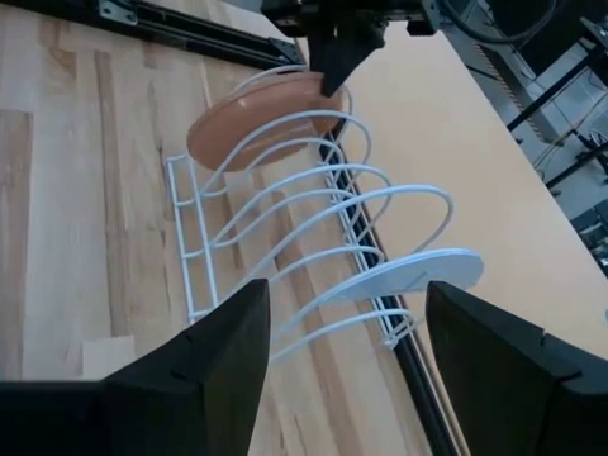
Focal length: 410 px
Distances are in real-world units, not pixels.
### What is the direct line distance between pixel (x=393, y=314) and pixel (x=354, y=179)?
25 cm

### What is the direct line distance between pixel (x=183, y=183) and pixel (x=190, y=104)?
15 cm

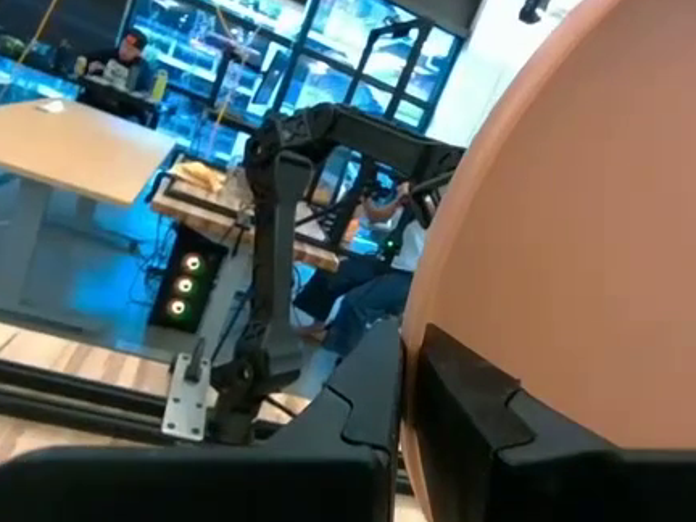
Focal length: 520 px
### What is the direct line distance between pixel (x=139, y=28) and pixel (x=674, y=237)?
440 cm

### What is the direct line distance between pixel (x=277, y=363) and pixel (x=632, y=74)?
55 cm

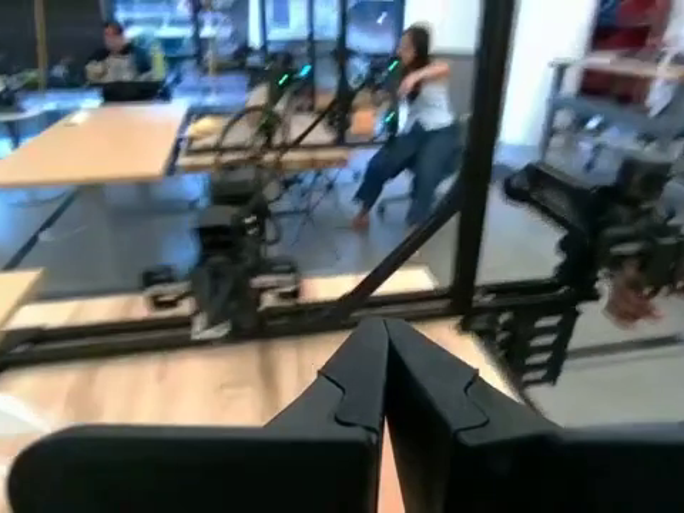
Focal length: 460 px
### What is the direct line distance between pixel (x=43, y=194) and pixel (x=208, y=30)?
185 cm

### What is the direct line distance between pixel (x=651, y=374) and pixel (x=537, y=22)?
343 cm

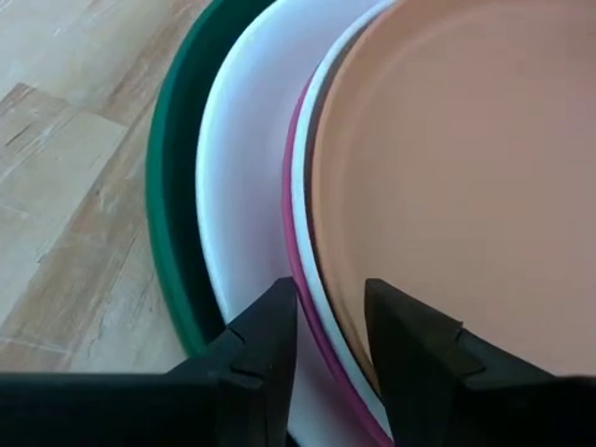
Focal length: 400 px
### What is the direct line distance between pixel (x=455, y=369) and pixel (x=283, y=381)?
3 cm

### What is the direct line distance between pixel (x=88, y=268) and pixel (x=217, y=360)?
9 cm

